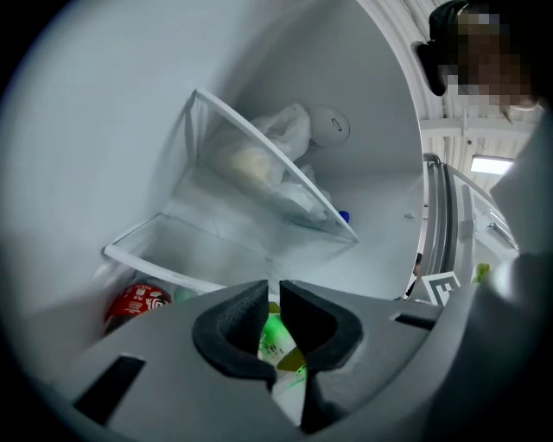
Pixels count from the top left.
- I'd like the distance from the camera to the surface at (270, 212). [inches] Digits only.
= 19.0
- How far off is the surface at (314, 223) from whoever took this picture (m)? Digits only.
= 0.379
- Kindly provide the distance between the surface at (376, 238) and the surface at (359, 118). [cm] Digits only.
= 28.2
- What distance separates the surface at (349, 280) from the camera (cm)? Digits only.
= 27.7
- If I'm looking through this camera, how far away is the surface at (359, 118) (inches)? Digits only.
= 8.4
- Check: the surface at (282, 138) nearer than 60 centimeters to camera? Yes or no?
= yes
